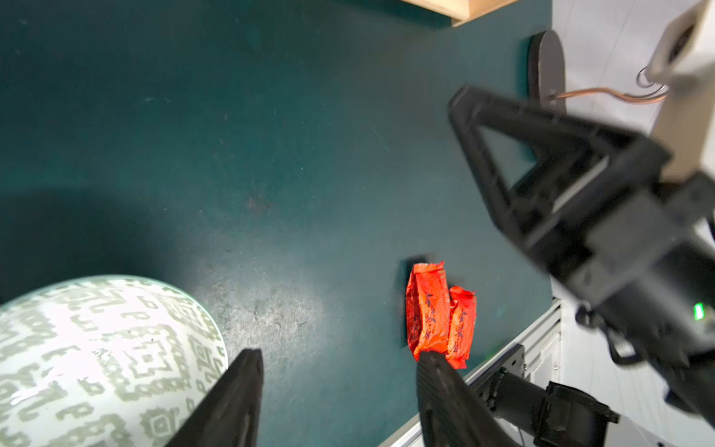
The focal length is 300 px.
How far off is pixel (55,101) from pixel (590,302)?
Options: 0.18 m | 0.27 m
0.27 m
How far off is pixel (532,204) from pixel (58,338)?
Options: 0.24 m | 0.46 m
0.24 m
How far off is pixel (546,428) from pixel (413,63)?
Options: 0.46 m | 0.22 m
0.46 m
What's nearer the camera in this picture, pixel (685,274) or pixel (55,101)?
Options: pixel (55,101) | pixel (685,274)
pixel (685,274)
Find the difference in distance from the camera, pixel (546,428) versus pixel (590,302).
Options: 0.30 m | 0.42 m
0.30 m
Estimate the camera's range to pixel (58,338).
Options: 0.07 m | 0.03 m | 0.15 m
0.15 m
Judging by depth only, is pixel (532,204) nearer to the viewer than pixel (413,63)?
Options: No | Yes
Yes
